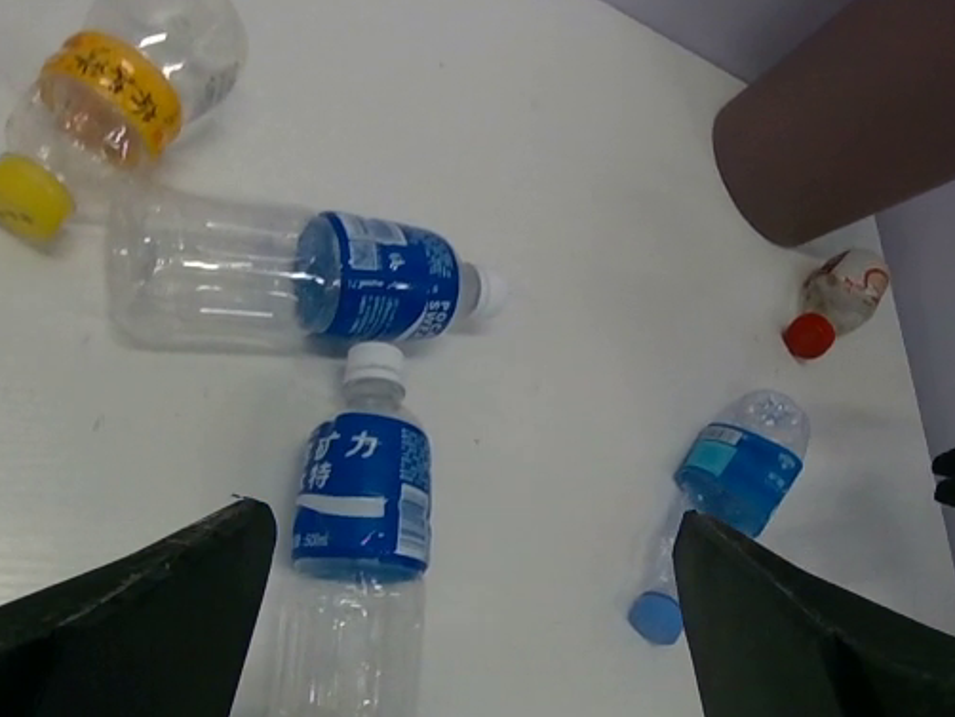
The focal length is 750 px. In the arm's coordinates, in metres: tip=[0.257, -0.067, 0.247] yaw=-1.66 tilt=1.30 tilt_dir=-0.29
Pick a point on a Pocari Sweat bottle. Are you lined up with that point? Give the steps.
Pocari Sweat bottle: pixel (341, 712)
Going straight down, the gripper lands at: (175, 625)
Error right in the image: about 0.084 m
Error up in the image: about -0.036 m
Image right, in the arm's axes = (cos(yaw), sin(yaw)) = (cos(-1.66), sin(-1.66)) = (-0.089, -0.996)
Image up, in the arm's axes = (-sin(yaw), cos(yaw)) = (0.996, -0.089)
Move = error right * image right + error up * image up = 0.084 * (-0.089, -0.996) + (-0.036) * (0.996, -0.089) = (-0.043, -0.080) m
New position = tip + move = (0.257, -0.067) + (-0.043, -0.080) = (0.214, -0.147) m
Length of the move = sqrt((-0.043)^2 + (-0.080)^2) = 0.091 m
Lined up (within 0.02 m)? 0.091 >= 0.02, so no
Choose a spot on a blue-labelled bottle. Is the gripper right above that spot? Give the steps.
Blue-labelled bottle: pixel (206, 274)
Going straight down, the gripper lands at: (175, 625)
Error right in the image: about -0.013 m (measured parallel to the ground, though from here the point appears right of the landing spot)
Error up in the image: about 0.170 m
Image right, in the arm's axes = (cos(yaw), sin(yaw)) = (cos(-1.66), sin(-1.66)) = (-0.089, -0.996)
Image up, in the arm's axes = (-sin(yaw), cos(yaw)) = (0.996, -0.089)
Move = error right * image right + error up * image up = -0.013 * (-0.089, -0.996) + 0.170 * (0.996, -0.089) = (0.170, -0.002) m
New position = tip + move = (0.257, -0.067) + (0.170, -0.002) = (0.427, -0.069) m
Length of the move = sqrt(0.170^2 + (-0.002)^2) = 0.170 m
Lined up (within 0.02 m)? 0.170 >= 0.02, so no
